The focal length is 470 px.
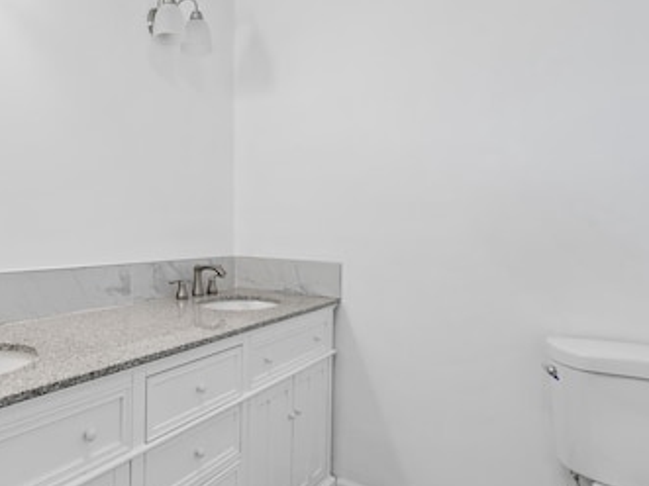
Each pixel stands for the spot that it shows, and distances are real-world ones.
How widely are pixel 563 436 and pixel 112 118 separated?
5.83ft

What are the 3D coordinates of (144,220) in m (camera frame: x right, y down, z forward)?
(-0.72, -0.09, 1.73)

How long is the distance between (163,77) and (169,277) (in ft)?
2.68

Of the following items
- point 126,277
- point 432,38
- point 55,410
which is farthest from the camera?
point 432,38

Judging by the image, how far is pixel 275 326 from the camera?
1571 millimetres

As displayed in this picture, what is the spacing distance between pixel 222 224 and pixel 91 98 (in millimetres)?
862

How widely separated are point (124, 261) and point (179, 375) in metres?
0.70

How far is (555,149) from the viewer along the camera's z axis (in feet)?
5.74

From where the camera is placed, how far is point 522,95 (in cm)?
179

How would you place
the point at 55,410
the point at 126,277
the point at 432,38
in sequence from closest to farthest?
the point at 55,410 → the point at 126,277 → the point at 432,38

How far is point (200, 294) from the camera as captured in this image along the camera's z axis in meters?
1.95

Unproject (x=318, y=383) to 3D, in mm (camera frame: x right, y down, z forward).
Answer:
(-51, 563, 1897)

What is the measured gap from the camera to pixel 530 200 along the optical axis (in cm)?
178

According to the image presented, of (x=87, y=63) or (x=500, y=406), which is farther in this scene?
(x=500, y=406)

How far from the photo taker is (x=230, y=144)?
224 centimetres

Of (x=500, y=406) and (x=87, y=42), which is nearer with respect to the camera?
(x=87, y=42)

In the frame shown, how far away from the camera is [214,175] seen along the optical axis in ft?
6.99

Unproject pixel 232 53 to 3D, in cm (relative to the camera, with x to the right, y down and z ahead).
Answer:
(-48, -91, 227)

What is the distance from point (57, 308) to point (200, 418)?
0.60 metres

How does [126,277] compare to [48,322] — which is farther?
[126,277]

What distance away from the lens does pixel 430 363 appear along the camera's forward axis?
1.91 meters

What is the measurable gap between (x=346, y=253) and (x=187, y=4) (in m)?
1.26

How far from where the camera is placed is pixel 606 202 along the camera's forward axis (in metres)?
1.69
